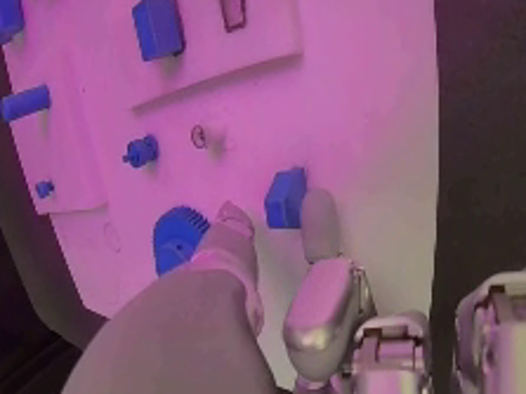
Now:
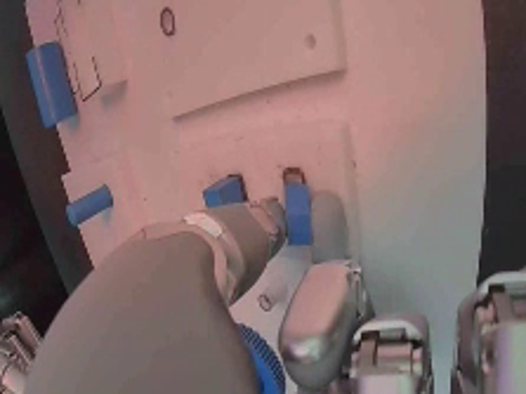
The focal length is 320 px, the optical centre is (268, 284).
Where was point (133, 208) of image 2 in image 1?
[70, 102]
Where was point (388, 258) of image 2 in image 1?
[337, 43]
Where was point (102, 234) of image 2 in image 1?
[39, 144]
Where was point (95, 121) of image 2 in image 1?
[39, 21]
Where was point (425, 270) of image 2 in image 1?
[382, 45]
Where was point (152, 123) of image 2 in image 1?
out of view
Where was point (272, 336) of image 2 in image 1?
[213, 208]
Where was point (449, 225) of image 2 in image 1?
out of view
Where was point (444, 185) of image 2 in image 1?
out of view
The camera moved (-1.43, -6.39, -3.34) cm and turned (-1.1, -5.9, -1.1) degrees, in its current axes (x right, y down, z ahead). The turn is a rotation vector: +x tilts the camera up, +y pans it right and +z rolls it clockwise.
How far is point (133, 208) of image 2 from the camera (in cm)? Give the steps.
Same point in image 1: (70, 102)
Lens distortion: too large to triangulate
Depth ≈ 23.3 cm
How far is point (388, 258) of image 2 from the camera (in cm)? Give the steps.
Same point in image 1: (337, 43)
Lens distortion: too large to triangulate
Depth ≈ 13.4 cm
